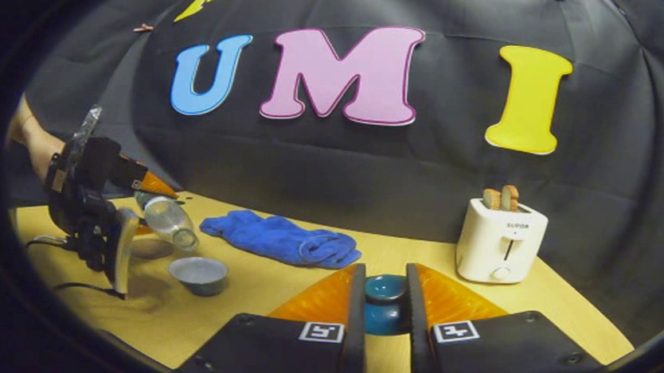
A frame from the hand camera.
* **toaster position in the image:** (501, 241)
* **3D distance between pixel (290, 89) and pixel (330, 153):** 0.204 m
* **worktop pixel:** (255, 295)
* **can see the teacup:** yes
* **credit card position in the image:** not in frame
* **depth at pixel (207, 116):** 0.633 m
